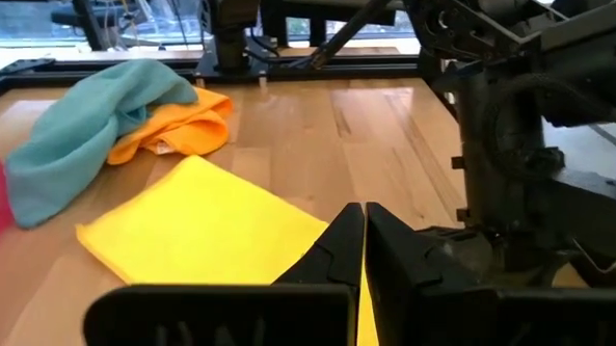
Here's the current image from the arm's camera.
Question: How far must the end effector move forward until its tips are level with the teal-blue microfiber towel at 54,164? No need to be exact.
Answer: ~21 cm

Question: How far must the end effector move forward until its tips are level with the yellow cloth at 204,231? No need to be exact.
Answer: ~19 cm

Question: Tell me the horizontal and vertical moves to align the end effector with the yellow cloth at 204,231. No need to be exact.
Answer: Left 14 cm, down 12 cm

Question: Is the teal-blue microfiber towel to your left, gripper-wise?
Answer: Yes

